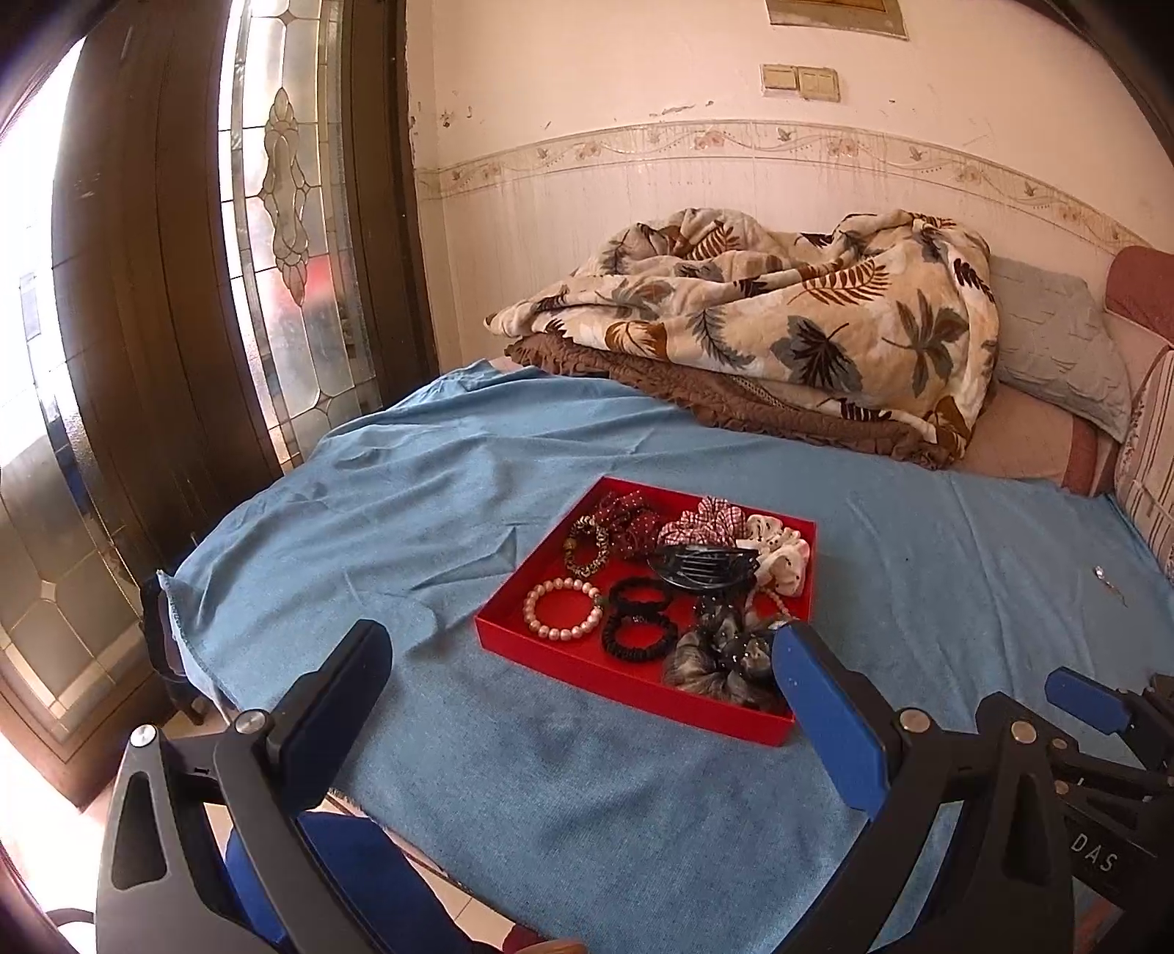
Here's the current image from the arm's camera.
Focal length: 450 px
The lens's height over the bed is 28 cm.
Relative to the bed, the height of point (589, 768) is 0 cm.
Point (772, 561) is 3 cm above the bed.
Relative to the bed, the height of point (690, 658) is 3 cm.
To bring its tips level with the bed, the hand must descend 18 cm.
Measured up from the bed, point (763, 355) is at 12 cm.
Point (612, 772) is 0 cm above the bed.
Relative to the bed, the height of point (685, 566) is 2 cm.
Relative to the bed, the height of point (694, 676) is 3 cm.
